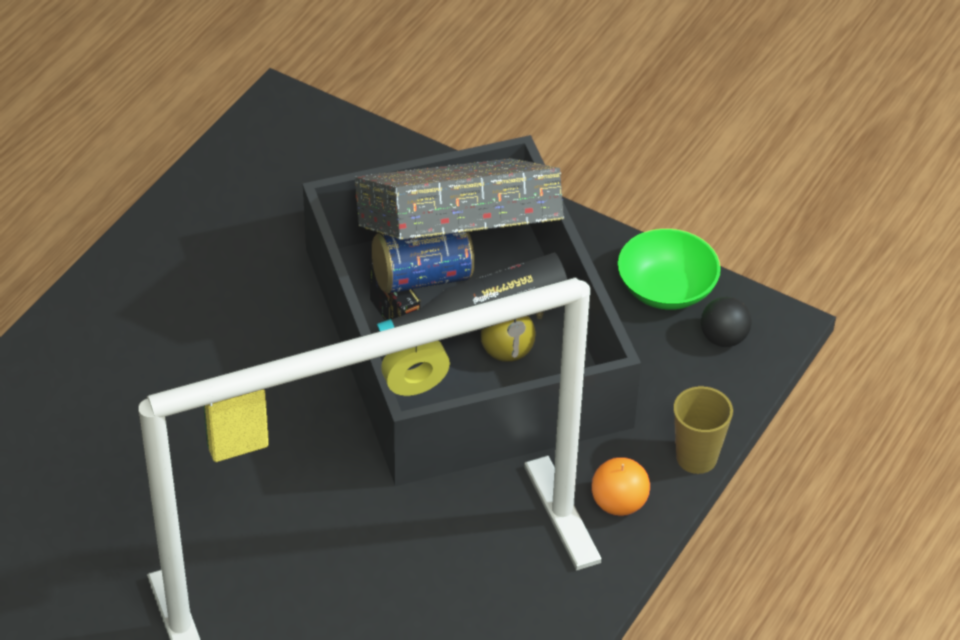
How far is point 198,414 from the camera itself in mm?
2877

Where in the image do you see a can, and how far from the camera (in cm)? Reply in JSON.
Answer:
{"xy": [422, 260], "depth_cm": 288.1}

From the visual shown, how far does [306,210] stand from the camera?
2988 millimetres

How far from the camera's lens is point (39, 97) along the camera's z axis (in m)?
4.525

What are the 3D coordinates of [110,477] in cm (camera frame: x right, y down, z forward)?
(-43.5, 18.5, 281.1)

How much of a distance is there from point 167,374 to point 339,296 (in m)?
0.233

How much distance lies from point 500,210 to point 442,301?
0.423 feet

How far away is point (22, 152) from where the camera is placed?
442.6cm

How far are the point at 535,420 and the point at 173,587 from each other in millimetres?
483

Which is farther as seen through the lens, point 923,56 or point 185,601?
point 923,56

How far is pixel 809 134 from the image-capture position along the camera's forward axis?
4494mm

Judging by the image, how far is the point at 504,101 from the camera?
4540 millimetres

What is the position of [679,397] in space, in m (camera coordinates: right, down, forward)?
(0.233, 0.090, 2.789)

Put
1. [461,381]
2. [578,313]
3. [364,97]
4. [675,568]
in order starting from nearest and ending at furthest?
[578,313]
[461,381]
[675,568]
[364,97]

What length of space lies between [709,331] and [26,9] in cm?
220.6

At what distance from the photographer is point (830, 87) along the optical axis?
15.033 ft

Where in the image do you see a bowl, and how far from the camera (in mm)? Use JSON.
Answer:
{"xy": [669, 268], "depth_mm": 3044}

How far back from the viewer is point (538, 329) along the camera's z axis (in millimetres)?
2973

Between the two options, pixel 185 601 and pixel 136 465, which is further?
pixel 136 465
